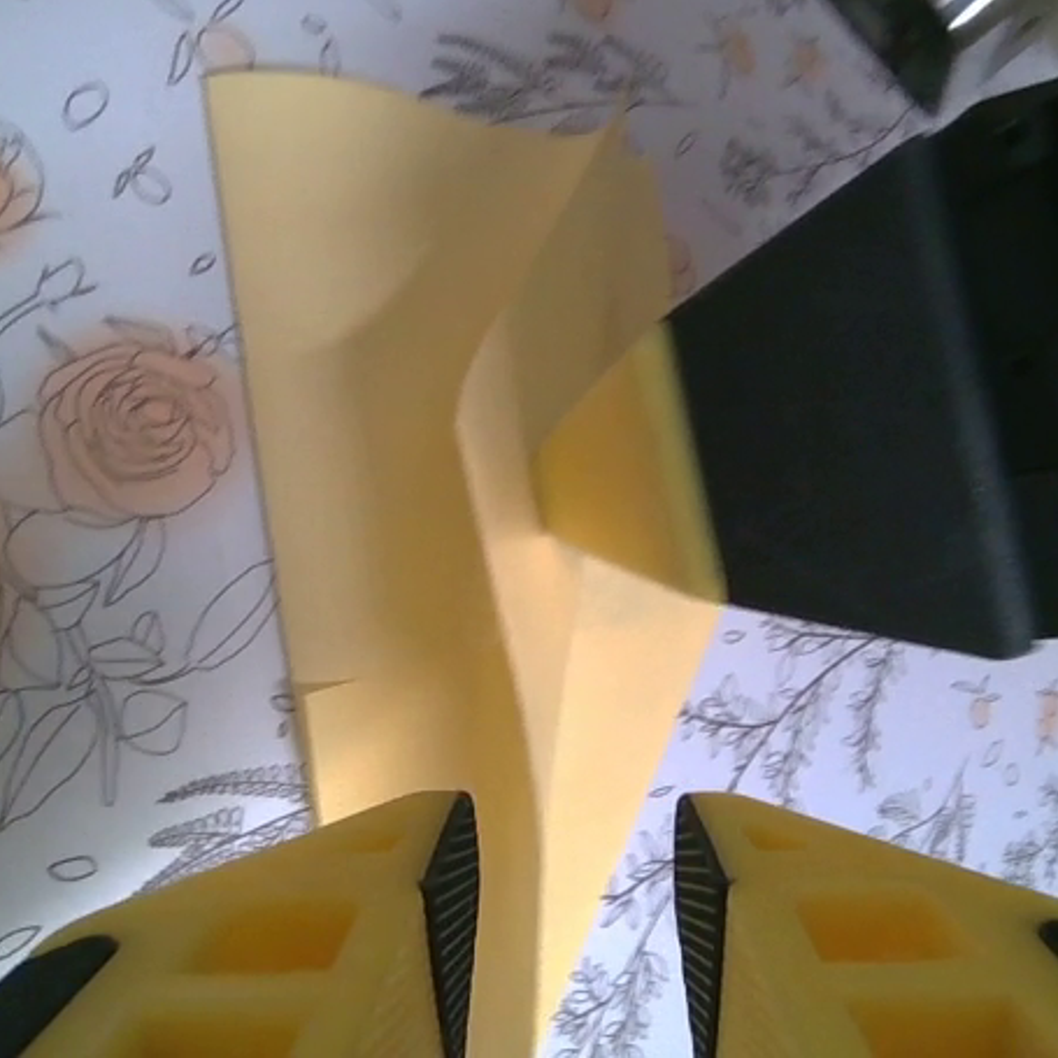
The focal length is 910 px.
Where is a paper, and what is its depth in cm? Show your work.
Position in the image: (445, 273)
Edges: (426, 109), (557, 997)
Span in the image = √((557 - 426)² + (997 - 109)²) = 898 px
Physical span ≈ 16.3 cm
Distance from the camera = focal length · physical span / span in the image = 910 · 16.3 / 898 = 16.5 cm
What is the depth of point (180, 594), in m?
0.13
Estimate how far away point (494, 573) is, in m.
0.14
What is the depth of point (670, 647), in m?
0.18
